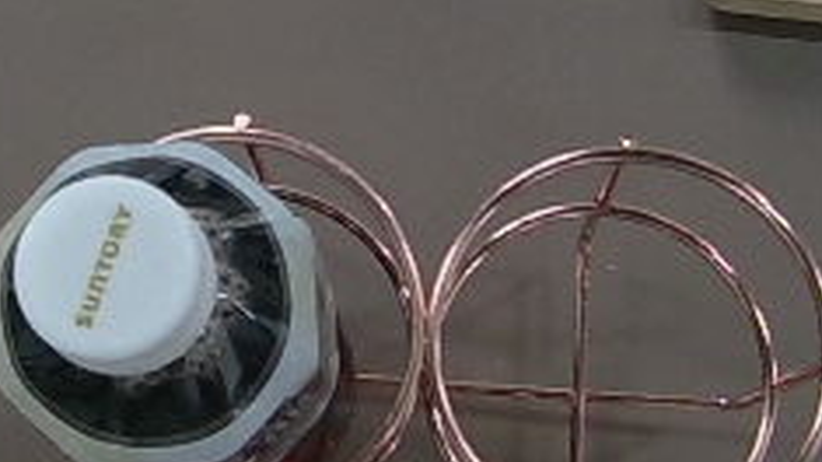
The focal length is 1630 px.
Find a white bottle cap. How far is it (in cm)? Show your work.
Location: (110, 260)
Endpoints: (43, 204), (187, 348)
Apparent size = √((187 − 43)² + (348 − 204)²) = 204 px
True size ≈ 3.3 cm
Distance = focal length × true size / apparent size = 1630 × 3.3 / 204 = 26.4 cm
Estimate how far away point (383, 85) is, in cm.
48.9
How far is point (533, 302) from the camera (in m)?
0.476
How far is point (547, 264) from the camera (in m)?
0.479
